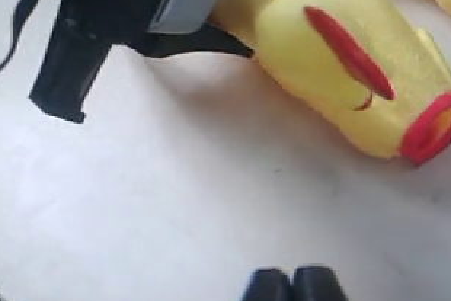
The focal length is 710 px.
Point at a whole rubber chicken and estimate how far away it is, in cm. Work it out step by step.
Pixel: (367, 70)
Edge pixels: (307, 102), (390, 1)
Apparent span = sqrt((390 - 307)^2 + (102 - 1)^2) = 131 px
Physical span ≈ 7.7 cm
Distance = focal length * physical span / apparent span = 710 * 7.7 / 131 = 41.7 cm
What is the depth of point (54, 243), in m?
0.438
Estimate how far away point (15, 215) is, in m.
0.455
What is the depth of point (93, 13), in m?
0.270
